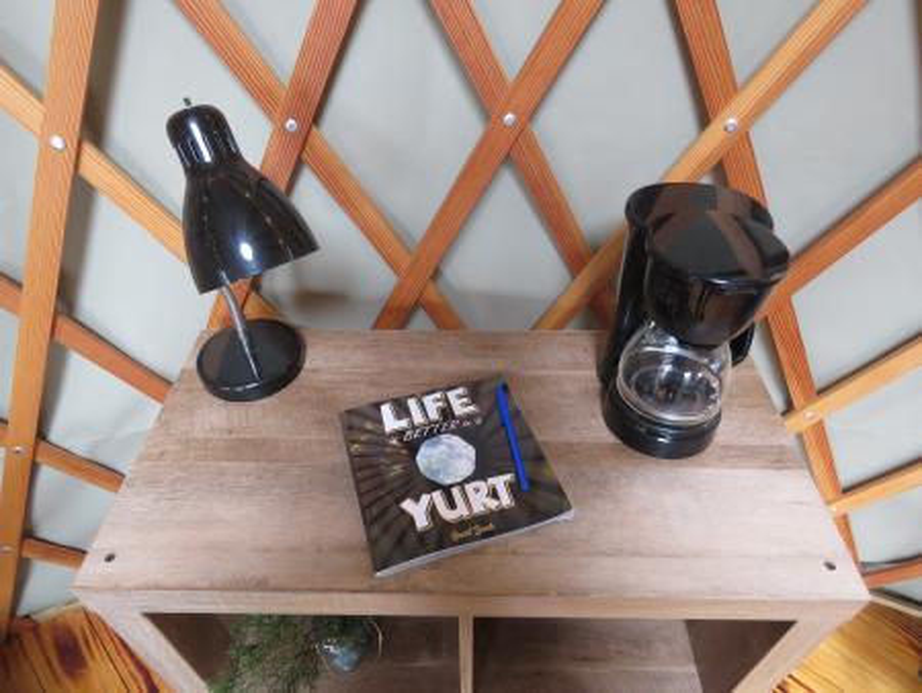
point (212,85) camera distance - 87.6 cm
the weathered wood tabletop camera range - 68.8 cm
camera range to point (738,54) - 84.3 cm
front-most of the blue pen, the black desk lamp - The black desk lamp
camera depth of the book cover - 75.4 cm
